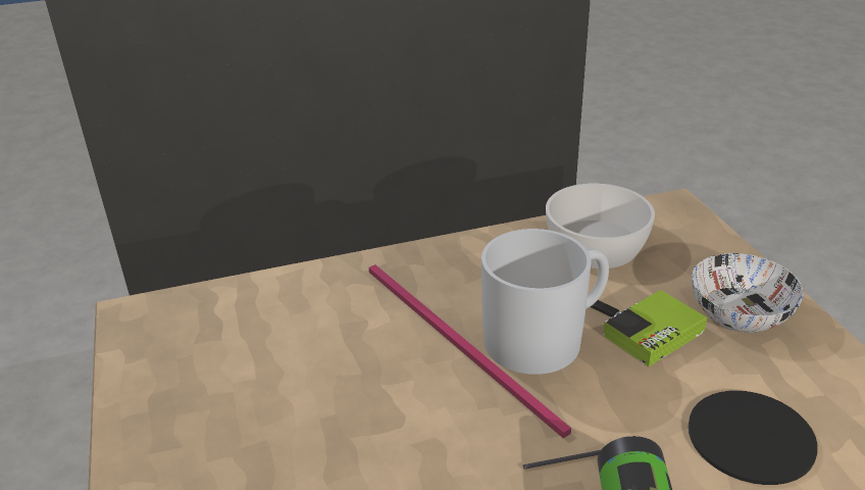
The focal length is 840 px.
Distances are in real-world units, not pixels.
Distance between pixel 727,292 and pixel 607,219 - 168 millimetres
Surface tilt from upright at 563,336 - 2 degrees
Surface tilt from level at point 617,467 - 38 degrees
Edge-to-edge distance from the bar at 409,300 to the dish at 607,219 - 162 millimetres
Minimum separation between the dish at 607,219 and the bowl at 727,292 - 65 millimetres
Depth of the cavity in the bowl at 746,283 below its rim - 31 millimetres
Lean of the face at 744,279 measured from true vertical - 36 degrees
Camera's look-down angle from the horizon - 34 degrees
